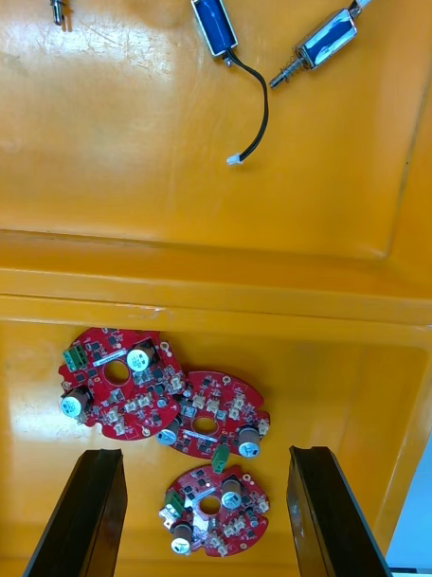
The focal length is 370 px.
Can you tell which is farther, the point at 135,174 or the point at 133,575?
the point at 133,575

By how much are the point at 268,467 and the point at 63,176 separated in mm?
278

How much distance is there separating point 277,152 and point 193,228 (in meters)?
0.073

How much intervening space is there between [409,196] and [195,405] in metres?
0.208

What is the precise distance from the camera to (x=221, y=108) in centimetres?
22.7

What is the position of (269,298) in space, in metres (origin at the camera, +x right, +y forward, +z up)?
(0.029, 0.201, -0.006)

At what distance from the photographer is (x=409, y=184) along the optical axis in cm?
24.5

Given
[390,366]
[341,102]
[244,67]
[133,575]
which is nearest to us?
[244,67]

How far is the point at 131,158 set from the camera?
0.234 m

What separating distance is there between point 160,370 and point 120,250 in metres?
0.090

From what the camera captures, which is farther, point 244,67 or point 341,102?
point 341,102

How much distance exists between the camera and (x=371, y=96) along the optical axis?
22.9 cm

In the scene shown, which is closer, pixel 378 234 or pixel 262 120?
pixel 262 120

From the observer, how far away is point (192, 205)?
24.5cm

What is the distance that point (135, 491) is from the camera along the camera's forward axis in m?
0.321

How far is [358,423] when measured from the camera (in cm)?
28.7

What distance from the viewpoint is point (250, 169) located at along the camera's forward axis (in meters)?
0.240

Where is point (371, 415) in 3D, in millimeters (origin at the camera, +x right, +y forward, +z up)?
(112, 269, -91)

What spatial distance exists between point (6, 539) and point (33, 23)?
0.411m

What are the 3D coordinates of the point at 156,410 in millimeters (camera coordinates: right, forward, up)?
(-43, 269, -88)

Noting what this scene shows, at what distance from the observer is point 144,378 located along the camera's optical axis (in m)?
0.266

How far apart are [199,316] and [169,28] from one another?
0.548 feet

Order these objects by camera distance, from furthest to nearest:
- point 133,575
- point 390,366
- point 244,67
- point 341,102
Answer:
point 133,575
point 390,366
point 341,102
point 244,67
